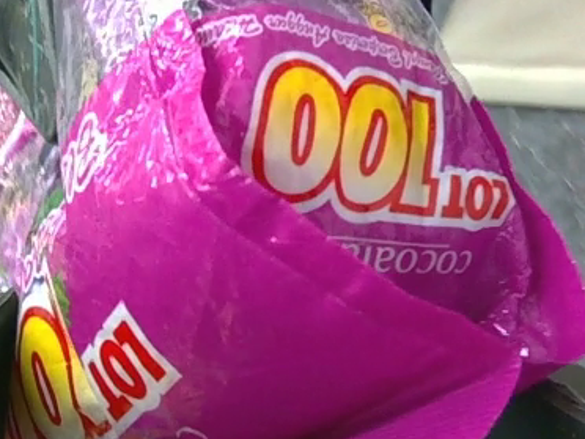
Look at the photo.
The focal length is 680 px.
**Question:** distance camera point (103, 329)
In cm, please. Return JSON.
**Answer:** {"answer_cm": 9.5}

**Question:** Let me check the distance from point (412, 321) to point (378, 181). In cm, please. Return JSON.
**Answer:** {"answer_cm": 1.9}

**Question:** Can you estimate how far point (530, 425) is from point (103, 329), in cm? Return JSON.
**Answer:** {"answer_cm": 6.1}

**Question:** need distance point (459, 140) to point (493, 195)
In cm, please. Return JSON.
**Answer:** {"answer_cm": 0.9}

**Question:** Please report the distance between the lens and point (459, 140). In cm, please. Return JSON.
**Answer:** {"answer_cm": 9.6}

